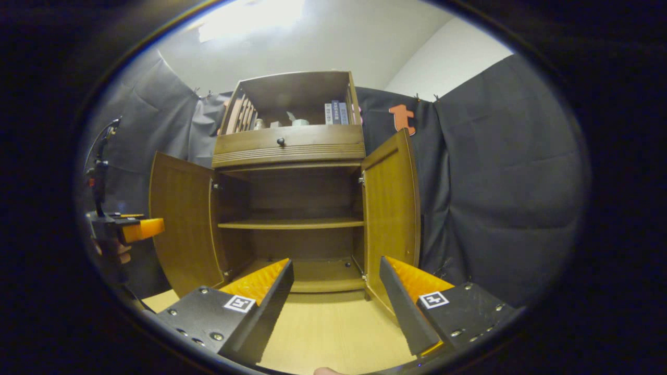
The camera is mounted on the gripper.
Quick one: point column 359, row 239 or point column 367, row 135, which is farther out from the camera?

Point column 367, row 135

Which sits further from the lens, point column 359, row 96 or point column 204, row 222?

Point column 359, row 96

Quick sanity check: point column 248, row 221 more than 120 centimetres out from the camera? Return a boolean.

False

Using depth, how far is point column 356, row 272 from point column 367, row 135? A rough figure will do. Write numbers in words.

Ninety-two centimetres

